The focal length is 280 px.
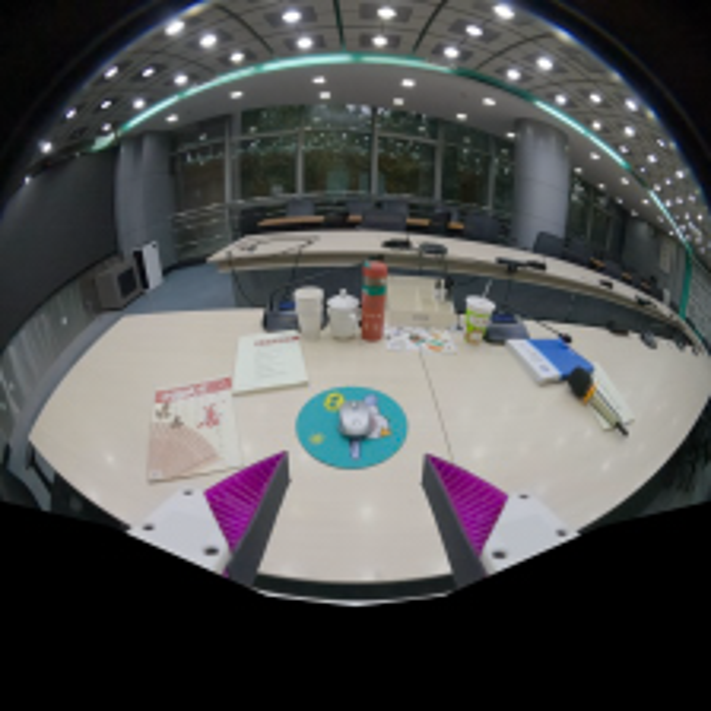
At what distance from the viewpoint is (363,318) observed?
2.598 feet

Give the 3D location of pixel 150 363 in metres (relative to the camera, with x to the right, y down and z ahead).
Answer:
(-0.636, 0.027, 0.686)

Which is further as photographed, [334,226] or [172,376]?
[334,226]

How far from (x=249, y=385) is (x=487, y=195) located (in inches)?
247.56

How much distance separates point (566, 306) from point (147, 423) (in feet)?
12.52

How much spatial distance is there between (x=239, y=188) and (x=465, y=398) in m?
5.55

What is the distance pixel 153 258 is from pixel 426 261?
13.319 feet

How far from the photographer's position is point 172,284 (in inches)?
141.73

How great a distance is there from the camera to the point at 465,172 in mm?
4540

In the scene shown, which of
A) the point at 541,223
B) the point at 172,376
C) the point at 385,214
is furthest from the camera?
the point at 541,223

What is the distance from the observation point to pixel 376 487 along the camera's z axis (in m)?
0.43

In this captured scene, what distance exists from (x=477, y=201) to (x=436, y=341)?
573.2 centimetres

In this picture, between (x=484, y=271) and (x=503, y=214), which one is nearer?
(x=484, y=271)

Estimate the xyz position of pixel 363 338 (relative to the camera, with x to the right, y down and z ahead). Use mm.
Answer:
(22, -49, 819)

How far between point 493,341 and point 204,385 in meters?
0.85

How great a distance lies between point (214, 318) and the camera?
930mm

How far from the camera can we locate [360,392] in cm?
62.5

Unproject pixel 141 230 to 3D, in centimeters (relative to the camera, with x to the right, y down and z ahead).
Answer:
(-357.3, -207.2, 316.6)

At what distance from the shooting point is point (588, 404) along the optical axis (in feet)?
1.86

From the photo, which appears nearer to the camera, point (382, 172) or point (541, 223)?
point (541, 223)

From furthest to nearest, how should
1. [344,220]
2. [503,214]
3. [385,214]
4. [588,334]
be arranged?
[503,214] → [344,220] → [385,214] → [588,334]

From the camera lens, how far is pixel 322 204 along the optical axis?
187.02 inches

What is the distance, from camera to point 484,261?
1.79 metres
